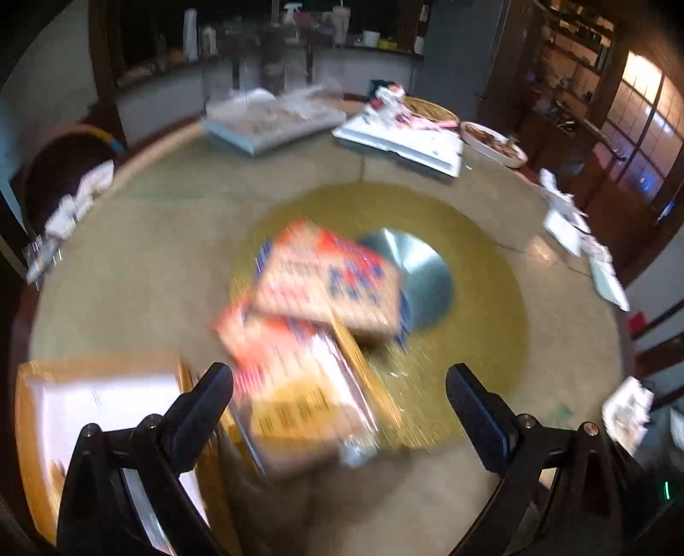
### How far apart are the gold turntable at [470, 257] and pixel [209, 113] in real space, point to point?
0.534 metres

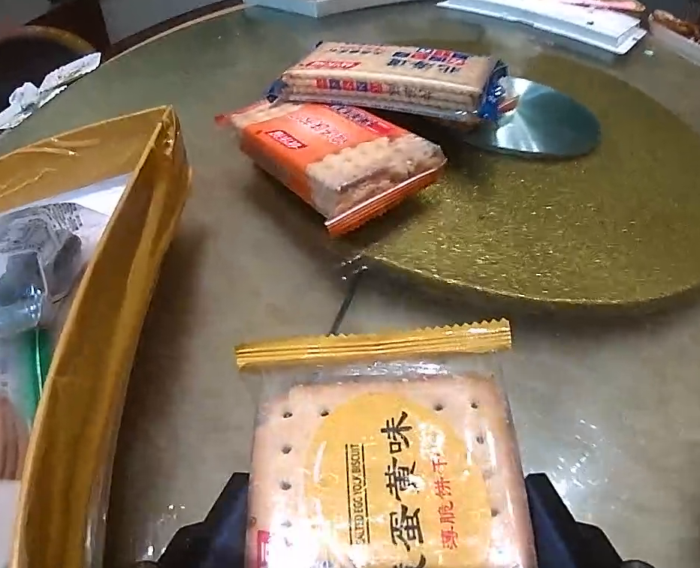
### How far apart are the gold turntable at [568, 229] and pixel [506, 554] in real space, point to point?
0.161 metres

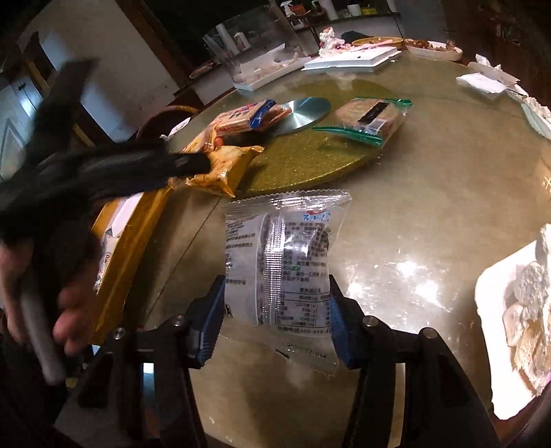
### How far apart are the orange snack packet at [224, 165] and pixel [135, 146] in real space, point to point?
0.129 metres

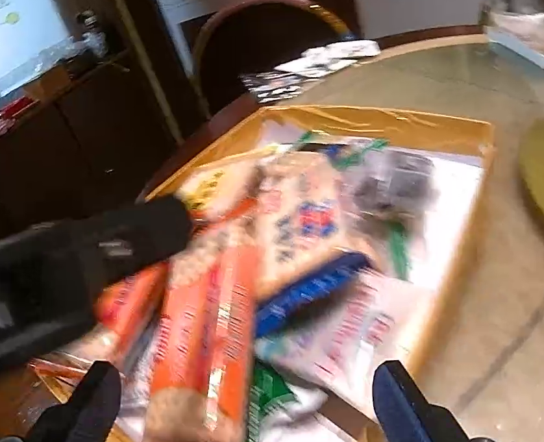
### How far apart are pixel [183, 111] and pixel [365, 21] in real space, point to point?
0.860 metres

